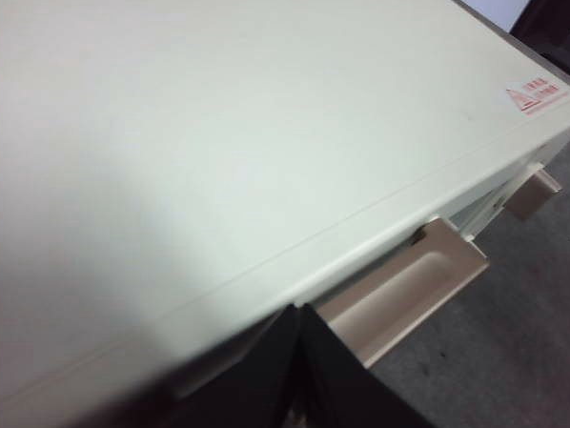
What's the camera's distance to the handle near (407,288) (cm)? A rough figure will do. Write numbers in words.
fifteen centimetres

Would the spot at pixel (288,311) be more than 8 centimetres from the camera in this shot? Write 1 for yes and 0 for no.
1

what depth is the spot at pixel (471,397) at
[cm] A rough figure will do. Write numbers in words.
thirty-four centimetres

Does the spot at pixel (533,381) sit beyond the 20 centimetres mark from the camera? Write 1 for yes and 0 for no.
1

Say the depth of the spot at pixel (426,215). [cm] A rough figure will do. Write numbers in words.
sixteen centimetres

